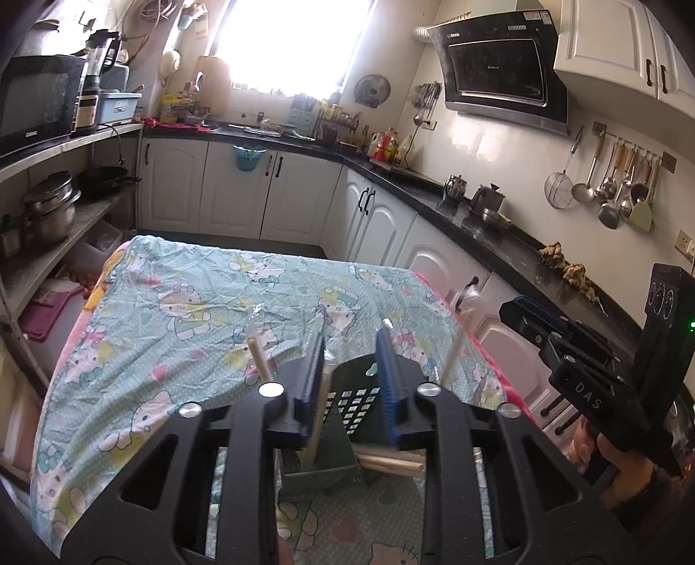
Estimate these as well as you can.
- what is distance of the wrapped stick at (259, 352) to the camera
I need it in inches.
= 6.7
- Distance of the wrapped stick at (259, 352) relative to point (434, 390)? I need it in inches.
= 5.2
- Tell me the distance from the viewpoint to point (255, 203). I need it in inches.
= 59.1
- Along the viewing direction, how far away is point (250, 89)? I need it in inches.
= 60.2
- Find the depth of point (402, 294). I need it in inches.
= 24.4
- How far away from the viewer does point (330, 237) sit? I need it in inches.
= 65.4
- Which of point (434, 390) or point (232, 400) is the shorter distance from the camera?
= point (434, 390)
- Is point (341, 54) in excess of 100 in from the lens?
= no
